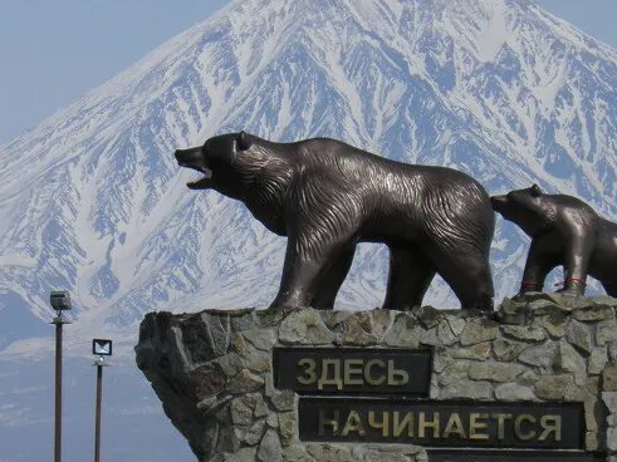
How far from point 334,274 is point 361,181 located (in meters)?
0.77

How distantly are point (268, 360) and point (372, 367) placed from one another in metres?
0.77

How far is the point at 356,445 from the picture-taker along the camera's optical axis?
17.9m

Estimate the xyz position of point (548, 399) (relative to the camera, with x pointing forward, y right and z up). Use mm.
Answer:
(17984, 1755, -1236)

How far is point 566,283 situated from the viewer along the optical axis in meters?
20.2

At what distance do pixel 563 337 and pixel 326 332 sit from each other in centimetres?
174

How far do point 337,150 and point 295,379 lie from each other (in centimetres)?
238

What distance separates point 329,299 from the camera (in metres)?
19.5

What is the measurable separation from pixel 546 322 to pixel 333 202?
2197 millimetres

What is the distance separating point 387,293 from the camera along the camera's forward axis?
2053 cm

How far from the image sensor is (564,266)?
20460 mm

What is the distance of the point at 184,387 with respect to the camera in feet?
60.9

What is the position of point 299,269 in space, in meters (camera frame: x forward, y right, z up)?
(19.11, -0.07, -0.30)

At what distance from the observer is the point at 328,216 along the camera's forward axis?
63.3 ft

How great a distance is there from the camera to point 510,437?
1795cm

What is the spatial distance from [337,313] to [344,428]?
2.80 feet

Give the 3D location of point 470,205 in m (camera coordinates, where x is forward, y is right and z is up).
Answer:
(19.55, 1.29, 0.20)

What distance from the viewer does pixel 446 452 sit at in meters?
17.9
